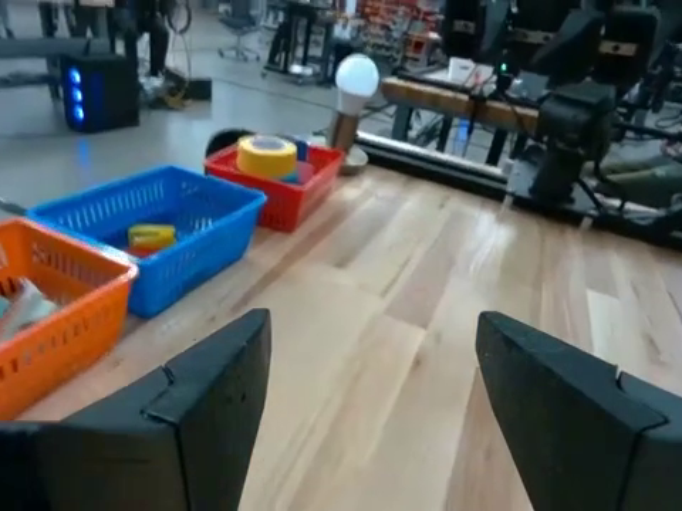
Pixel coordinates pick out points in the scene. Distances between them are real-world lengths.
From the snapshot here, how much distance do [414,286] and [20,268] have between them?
0.313 meters

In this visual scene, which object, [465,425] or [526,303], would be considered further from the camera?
[526,303]

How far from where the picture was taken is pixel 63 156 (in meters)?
2.794

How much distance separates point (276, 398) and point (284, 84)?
15.971 ft

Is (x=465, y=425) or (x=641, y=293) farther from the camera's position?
(x=641, y=293)

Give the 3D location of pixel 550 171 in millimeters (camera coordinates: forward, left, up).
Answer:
(646, -293, 118)

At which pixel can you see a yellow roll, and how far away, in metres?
[267,154], 0.461 metres

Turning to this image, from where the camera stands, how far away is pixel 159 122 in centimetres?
368.9

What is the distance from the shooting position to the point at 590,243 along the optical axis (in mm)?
593

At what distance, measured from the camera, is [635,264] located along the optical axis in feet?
1.825

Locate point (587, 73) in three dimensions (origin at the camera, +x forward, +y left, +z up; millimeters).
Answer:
(426, -228, 169)

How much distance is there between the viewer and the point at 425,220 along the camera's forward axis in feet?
1.863

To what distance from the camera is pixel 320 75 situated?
4.835 m

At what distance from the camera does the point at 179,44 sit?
4425 millimetres

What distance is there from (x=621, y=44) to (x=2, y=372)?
1.683 ft

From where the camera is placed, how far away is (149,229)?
1.317ft

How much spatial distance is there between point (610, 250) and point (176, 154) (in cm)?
301.5

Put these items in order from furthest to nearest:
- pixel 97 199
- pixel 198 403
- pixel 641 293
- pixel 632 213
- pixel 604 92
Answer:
pixel 632 213, pixel 604 92, pixel 641 293, pixel 97 199, pixel 198 403
